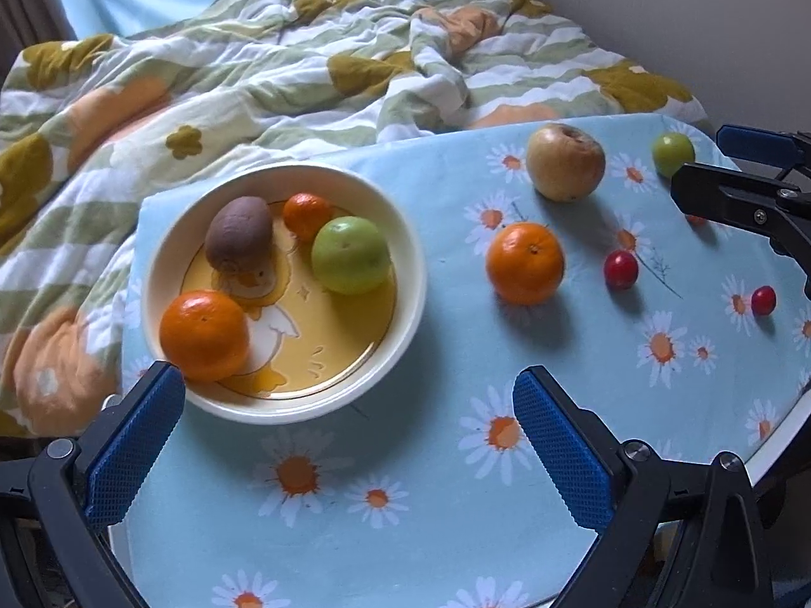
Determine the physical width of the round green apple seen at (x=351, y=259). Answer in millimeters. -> That'd be about 50 millimeters.
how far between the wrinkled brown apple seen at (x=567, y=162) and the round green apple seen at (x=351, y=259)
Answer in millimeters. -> Best guess: 189 millimeters.
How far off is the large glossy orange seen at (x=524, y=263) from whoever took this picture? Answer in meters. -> 0.238 meters or so.
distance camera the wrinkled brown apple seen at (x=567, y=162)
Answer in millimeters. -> The camera is 271 millimeters from the wrinkled brown apple seen at (x=567, y=162).
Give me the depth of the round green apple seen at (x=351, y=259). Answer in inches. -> It's 9.5 inches away.
